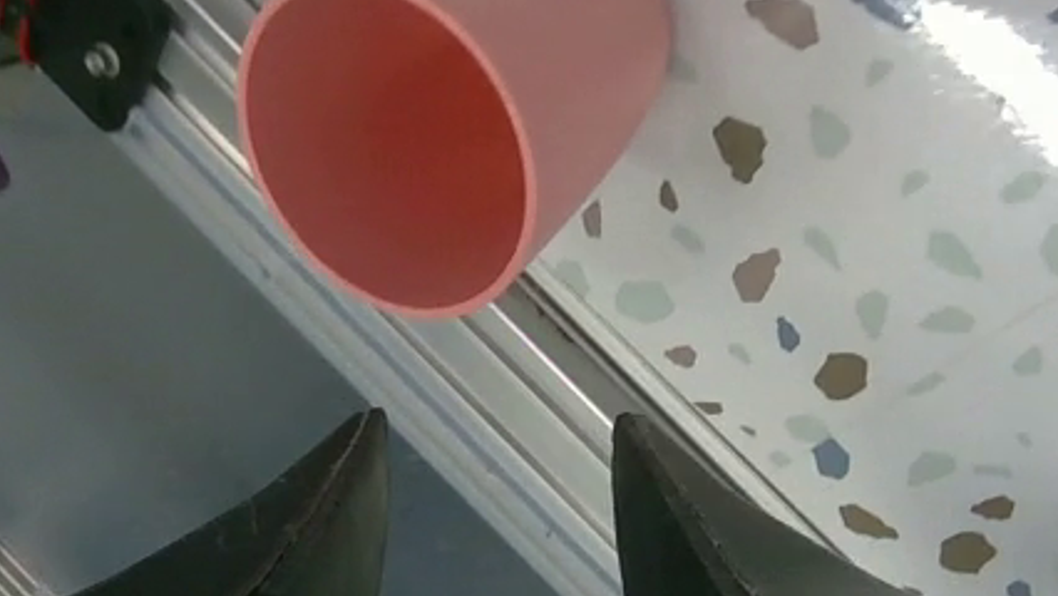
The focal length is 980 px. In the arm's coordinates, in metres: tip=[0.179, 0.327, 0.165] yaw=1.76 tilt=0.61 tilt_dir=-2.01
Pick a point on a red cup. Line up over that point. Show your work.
Red cup: at (438, 117)
Going straight down, the gripper lands at: (786, 126)
Error right in the picture ≈ -0.079 m
Error up in the picture ≈ 0.005 m
Picture right, in the arm's axes = (cos(yaw), sin(yaw)) = (cos(1.76), sin(1.76)) = (-0.188, 0.982)
Picture up, in the arm's axes = (-sin(yaw), cos(yaw)) = (-0.982, -0.188)
Move = error right · picture right + error up · picture up = -0.079 · (-0.188, 0.982) + 0.005 · (-0.982, -0.188) = (0.010, -0.079) m
Target = tip + move = (0.179, 0.327) + (0.010, -0.079) = (0.189, 0.248) m
Distance to move = √(0.010² + (-0.079)²) = 0.080 m
Lined up before moving (within 0.02 m)? 0.080 ≥ 0.02, so no
